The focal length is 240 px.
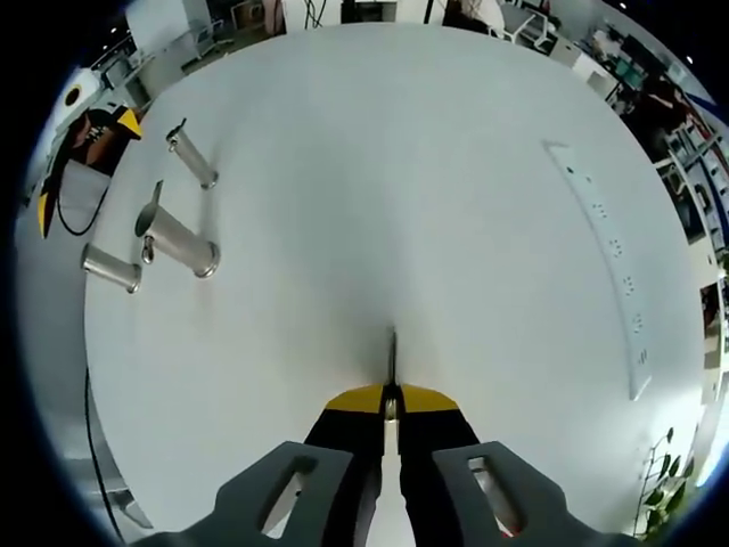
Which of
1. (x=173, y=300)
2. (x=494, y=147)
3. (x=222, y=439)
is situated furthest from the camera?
(x=494, y=147)

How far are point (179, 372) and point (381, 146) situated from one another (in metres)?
0.226

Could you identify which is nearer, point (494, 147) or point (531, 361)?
point (531, 361)

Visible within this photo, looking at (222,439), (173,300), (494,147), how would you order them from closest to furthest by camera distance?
(222,439)
(173,300)
(494,147)

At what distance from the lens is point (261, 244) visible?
144 mm

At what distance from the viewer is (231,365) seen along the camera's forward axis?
12.3cm

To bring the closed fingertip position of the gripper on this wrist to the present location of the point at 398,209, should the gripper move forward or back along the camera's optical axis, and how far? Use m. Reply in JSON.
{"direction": "forward", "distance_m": 0.029}

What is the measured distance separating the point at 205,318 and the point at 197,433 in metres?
0.085

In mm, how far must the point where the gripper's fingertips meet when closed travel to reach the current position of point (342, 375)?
25

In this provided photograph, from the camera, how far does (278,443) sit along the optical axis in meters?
0.111

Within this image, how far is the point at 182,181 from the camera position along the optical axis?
15.9 cm

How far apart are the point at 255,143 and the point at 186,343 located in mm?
173

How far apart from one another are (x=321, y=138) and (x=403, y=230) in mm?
108

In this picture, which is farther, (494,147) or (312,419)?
(494,147)

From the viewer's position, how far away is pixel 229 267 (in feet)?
0.457

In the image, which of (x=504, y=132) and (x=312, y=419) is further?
(x=504, y=132)

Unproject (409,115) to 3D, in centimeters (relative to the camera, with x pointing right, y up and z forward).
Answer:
(2.9, 14.9, 18.4)

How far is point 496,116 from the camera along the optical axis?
0.643 ft

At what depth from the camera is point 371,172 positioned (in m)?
0.163

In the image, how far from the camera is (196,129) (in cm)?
18.1

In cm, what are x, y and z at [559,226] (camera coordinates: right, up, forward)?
(15.4, 4.5, 16.1)

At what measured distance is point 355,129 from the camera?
176mm

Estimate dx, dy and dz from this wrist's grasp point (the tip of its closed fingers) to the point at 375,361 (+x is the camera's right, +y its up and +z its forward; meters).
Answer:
(-0.006, 0.016, 0.003)

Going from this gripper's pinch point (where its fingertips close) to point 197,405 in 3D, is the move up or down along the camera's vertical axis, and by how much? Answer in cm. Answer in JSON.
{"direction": "down", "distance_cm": 2.2}

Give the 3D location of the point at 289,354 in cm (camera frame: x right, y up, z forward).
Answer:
(-5.0, -4.3, 12.7)

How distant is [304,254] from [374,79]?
22.1cm

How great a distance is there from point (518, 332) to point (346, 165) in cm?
16.6
